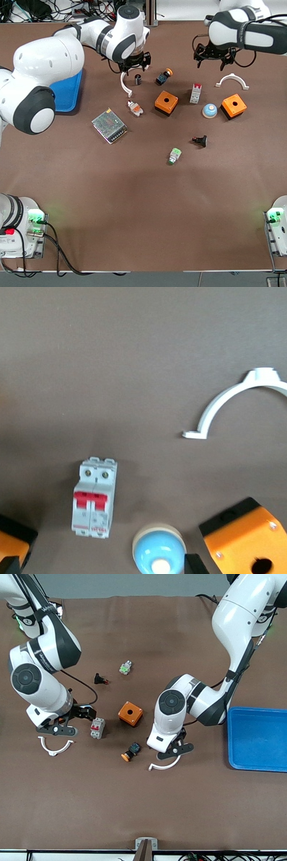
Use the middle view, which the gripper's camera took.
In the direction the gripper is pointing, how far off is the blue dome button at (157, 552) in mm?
approximately 132 millimetres

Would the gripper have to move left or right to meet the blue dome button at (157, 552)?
right

